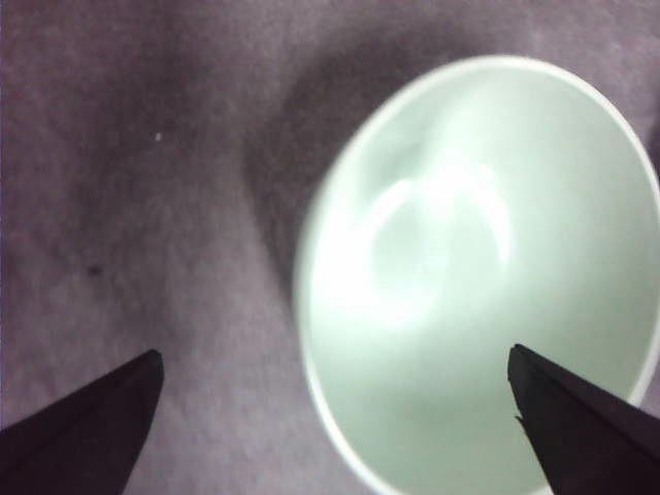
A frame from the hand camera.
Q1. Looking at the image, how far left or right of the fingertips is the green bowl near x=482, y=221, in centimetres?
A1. 6.0 cm right

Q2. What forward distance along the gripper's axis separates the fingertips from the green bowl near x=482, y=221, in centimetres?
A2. 8.3 cm

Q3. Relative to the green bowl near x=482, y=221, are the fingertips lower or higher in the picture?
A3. lower

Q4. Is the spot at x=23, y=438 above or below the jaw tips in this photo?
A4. below

